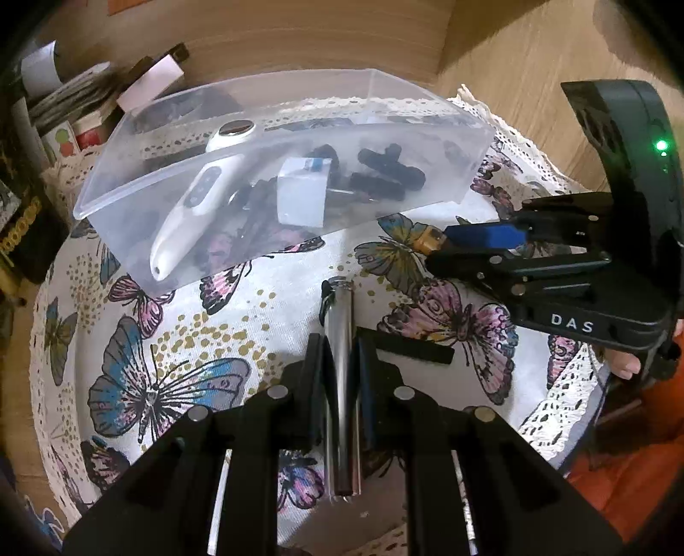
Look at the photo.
Q: Need depth of the flat black strip at 412,349 from the camera.
[A] 7.8 inches [B] 5.0 inches
A: [B]
Q: Can you tell how far the white box at 301,197 is from the camera?
[A] 2.5 inches [B] 5.1 inches
A: [B]
Q: Report the depth value at the spot at pixel 229,188.
[A] 4.0 inches [B] 8.5 inches
A: [A]
